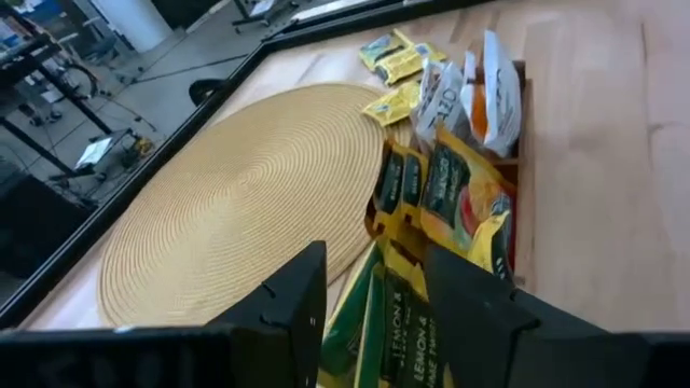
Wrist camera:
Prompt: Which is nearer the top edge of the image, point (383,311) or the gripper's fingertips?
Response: the gripper's fingertips

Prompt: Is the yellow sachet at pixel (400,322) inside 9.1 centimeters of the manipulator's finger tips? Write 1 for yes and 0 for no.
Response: 1

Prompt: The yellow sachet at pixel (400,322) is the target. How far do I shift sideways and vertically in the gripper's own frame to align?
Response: right 1.1 centimeters and down 3.9 centimeters

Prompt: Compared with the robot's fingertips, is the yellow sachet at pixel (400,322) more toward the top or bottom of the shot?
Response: bottom

